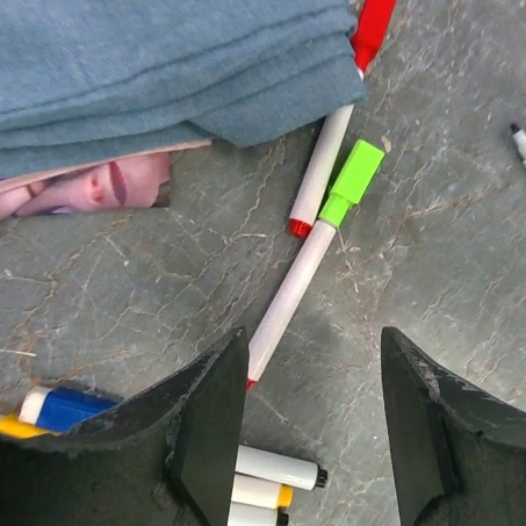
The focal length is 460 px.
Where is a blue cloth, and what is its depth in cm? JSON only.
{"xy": [53, 81], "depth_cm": 13.4}
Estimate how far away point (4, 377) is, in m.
0.163
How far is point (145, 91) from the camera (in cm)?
13.9
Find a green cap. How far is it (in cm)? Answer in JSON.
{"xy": [361, 165], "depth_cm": 17.6}
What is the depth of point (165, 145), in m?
0.162
